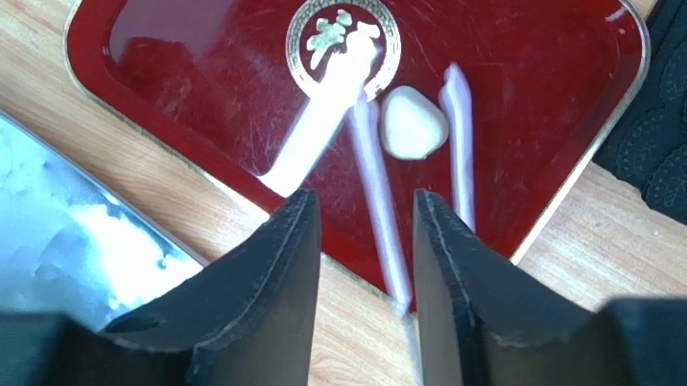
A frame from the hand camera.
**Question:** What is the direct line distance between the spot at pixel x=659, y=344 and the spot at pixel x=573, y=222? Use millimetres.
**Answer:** Approx. 266 mm.

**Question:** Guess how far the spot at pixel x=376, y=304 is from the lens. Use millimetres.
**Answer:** Approx. 311 mm.

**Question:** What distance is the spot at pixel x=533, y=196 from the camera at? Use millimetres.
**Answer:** Approx. 277 mm.

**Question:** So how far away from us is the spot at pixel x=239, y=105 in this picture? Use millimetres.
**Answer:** Approx. 305 mm.

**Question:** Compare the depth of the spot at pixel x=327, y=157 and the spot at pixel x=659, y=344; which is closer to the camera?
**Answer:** The spot at pixel x=659, y=344.

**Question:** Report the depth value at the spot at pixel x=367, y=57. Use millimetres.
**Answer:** Approx. 288 mm.

